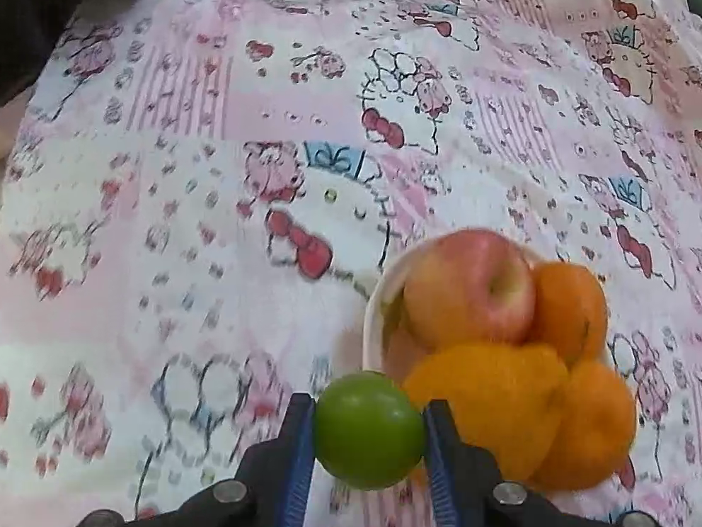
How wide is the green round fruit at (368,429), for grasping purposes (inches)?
1.4 in
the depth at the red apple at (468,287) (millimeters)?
240 mm
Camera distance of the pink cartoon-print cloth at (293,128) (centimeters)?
34.1 cm
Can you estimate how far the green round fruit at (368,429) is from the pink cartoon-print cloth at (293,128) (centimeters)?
29.5 cm
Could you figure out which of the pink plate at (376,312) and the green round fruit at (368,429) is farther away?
The pink plate
